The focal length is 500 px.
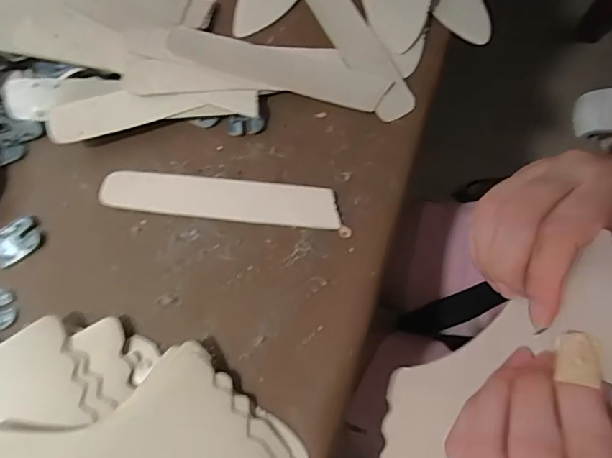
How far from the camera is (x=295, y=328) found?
0.36 meters

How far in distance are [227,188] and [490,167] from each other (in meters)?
0.94

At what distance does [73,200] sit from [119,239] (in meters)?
0.05

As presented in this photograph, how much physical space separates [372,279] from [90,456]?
8.67 inches

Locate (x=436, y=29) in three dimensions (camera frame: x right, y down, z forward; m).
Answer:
(0.112, -0.173, 0.431)

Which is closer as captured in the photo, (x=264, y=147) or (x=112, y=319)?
(x=112, y=319)

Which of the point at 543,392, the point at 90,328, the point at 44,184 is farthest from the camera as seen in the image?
the point at 44,184

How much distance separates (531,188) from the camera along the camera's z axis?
230mm

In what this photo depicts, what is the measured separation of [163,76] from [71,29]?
77 millimetres

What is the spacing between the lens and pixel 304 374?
1.167 ft

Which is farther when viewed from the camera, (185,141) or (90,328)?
(185,141)

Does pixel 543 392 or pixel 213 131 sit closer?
pixel 543 392

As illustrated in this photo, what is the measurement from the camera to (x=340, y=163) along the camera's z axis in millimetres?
401

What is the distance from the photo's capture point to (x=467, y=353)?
279 millimetres

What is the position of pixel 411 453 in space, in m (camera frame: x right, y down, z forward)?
(0.058, 0.123, 0.277)

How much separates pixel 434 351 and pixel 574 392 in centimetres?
36.0

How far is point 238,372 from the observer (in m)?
0.36

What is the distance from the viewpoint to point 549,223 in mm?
222

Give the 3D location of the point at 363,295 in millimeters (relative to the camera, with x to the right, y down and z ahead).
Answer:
(42, 49, 371)

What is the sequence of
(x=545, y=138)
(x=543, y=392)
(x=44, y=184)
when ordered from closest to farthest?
(x=543, y=392) → (x=44, y=184) → (x=545, y=138)

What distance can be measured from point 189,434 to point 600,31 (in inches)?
52.82

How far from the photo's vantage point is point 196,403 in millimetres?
333

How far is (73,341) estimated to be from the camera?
0.35m
